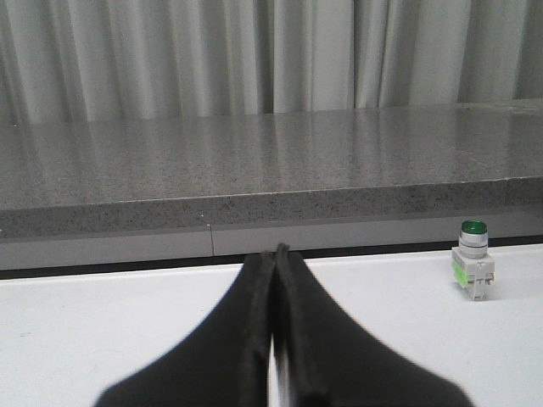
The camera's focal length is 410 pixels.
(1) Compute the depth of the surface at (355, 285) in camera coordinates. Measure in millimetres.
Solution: The camera is 486 mm from the surface at (355, 285).
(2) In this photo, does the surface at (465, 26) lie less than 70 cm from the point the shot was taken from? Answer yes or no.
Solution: no
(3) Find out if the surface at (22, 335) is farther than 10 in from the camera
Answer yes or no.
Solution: yes
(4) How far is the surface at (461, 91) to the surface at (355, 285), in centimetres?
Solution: About 92 cm.
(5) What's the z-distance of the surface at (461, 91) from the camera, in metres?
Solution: I'd say 1.20 m.
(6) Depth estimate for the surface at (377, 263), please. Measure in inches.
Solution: Roughly 21 in from the viewpoint.
